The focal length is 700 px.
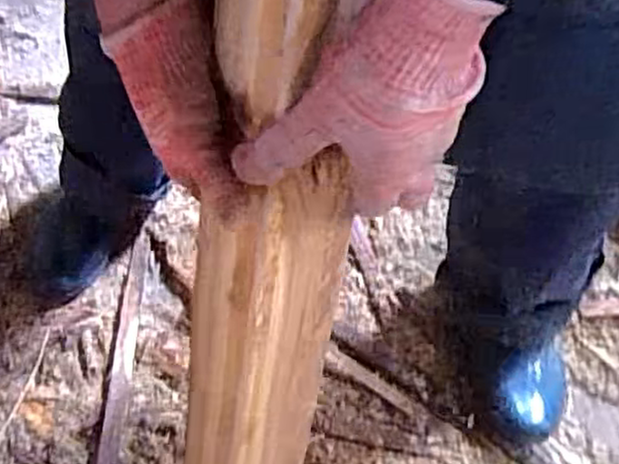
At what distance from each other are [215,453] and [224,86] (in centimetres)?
26.8

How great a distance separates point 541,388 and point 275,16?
480 millimetres

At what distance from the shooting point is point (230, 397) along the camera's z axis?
483 millimetres

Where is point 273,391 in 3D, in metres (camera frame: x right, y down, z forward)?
(-0.025, 0.108, 0.463)

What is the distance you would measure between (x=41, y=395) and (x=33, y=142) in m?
0.334

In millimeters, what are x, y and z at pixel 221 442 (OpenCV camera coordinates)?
(-65, 157, 502)

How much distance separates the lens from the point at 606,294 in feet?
2.670

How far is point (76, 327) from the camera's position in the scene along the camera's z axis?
702 millimetres

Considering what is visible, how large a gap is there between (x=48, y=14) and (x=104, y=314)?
1.529 feet

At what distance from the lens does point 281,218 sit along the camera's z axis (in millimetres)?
410

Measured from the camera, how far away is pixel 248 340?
44.7 cm

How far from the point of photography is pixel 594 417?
734mm

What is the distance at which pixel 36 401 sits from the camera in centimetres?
64.8

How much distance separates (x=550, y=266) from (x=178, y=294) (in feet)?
1.189

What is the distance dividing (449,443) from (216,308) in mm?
336

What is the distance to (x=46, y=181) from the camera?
805mm

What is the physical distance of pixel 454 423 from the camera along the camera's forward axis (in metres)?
0.700

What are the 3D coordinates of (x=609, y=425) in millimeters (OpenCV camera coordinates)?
(293, 196, 731)
